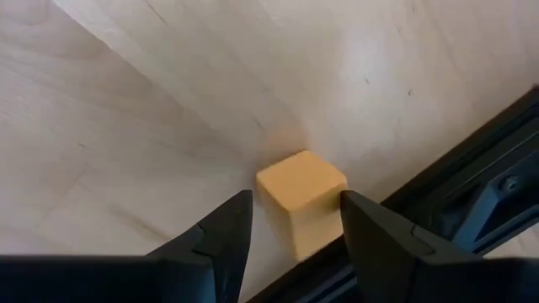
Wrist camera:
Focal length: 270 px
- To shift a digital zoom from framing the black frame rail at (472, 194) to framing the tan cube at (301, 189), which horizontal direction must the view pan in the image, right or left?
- left
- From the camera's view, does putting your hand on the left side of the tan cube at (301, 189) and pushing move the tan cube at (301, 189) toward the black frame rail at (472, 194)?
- yes
